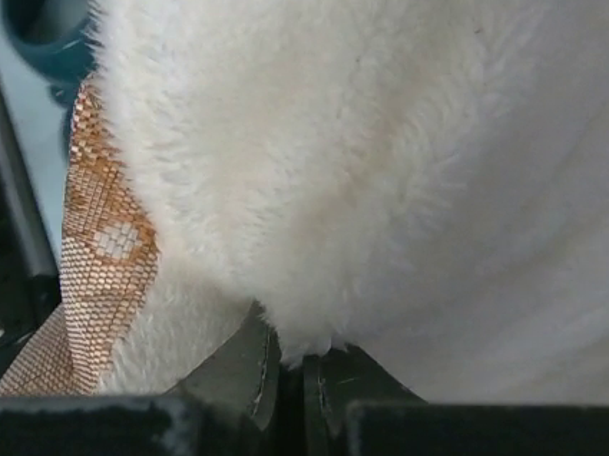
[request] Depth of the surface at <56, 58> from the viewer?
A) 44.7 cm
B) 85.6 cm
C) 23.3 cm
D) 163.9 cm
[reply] A
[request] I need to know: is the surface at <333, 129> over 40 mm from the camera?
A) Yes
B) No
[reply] A
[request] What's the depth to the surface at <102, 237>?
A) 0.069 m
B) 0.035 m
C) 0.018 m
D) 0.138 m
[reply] D
